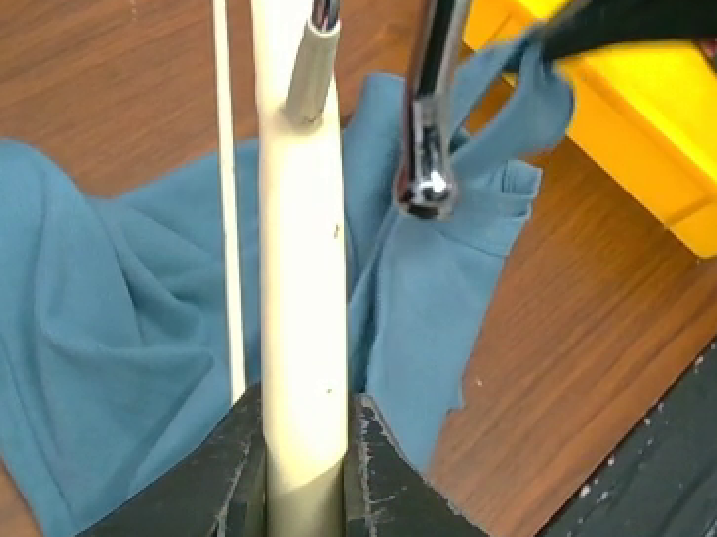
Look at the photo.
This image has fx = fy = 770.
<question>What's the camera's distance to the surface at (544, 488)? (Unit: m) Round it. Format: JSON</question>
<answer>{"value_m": 0.37}</answer>
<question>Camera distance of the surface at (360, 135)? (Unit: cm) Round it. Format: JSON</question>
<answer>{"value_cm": 37}</answer>
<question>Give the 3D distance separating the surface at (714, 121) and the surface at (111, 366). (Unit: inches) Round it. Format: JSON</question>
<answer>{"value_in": 17}</answer>
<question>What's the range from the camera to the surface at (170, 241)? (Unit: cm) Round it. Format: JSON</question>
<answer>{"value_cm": 33}</answer>
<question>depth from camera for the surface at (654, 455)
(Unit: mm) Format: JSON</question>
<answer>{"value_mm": 397}</answer>
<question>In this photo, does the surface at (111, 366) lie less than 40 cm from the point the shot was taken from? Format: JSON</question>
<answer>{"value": true}</answer>
